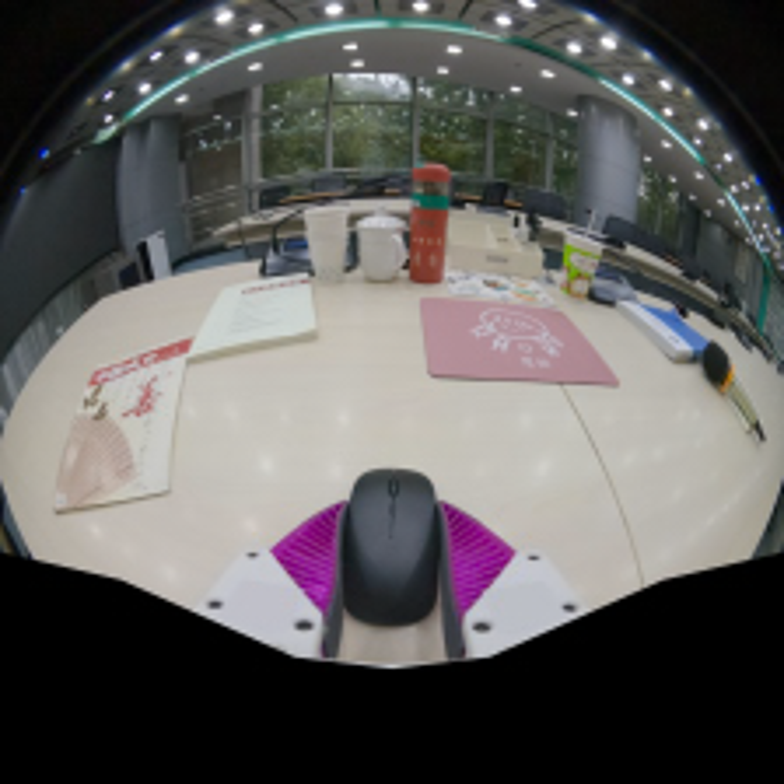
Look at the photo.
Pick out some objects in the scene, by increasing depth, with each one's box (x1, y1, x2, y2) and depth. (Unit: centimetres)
- pink mouse pad: [420, 298, 620, 385], 37.7 cm
- red bottle: [410, 164, 452, 284], 41.7 cm
- white cup: [304, 206, 350, 284], 45.1 cm
- white lidded mug: [357, 210, 406, 284], 48.5 cm
- beige storage box: [448, 210, 542, 280], 60.6 cm

